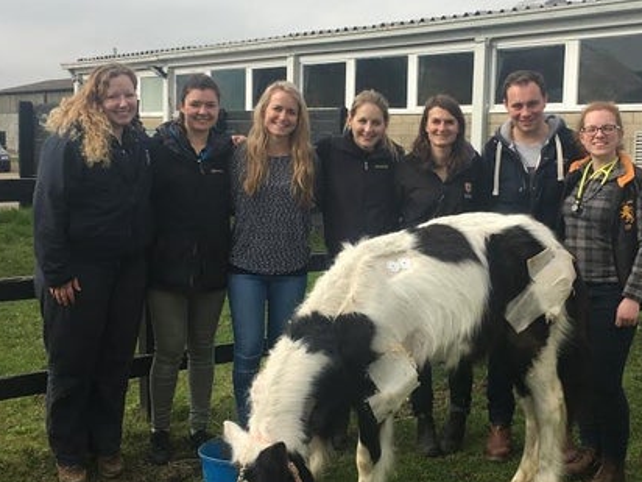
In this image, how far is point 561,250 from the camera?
4.01m

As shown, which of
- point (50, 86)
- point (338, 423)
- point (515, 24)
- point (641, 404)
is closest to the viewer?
point (338, 423)

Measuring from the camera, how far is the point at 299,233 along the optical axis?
4413 millimetres

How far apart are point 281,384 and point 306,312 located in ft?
1.22

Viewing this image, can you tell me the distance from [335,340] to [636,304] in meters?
1.51

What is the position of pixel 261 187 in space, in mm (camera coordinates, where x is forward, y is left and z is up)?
(4344, 322, 287)

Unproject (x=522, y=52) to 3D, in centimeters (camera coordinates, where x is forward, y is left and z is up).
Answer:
(1304, -337, 315)

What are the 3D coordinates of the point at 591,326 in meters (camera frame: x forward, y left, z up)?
(4.06, -1.41, -0.45)

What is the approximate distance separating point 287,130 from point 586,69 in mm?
9109

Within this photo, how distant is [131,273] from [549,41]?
10083 mm

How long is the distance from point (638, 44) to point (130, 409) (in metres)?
9.28

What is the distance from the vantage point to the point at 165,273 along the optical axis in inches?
173

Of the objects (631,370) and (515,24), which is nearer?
(631,370)

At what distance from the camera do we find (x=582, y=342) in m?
4.12

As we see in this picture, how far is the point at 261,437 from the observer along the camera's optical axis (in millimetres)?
3275

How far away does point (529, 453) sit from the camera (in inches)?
165

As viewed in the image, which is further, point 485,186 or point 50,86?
point 50,86

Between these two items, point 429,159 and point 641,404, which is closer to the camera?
point 429,159

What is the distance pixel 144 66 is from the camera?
71.7ft

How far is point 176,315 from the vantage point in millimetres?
4557

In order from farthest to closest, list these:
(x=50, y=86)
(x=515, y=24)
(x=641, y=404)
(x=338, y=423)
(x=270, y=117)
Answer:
(x=50, y=86) > (x=515, y=24) > (x=641, y=404) > (x=270, y=117) > (x=338, y=423)

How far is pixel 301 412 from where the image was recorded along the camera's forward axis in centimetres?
334

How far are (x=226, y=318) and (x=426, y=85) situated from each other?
7725mm
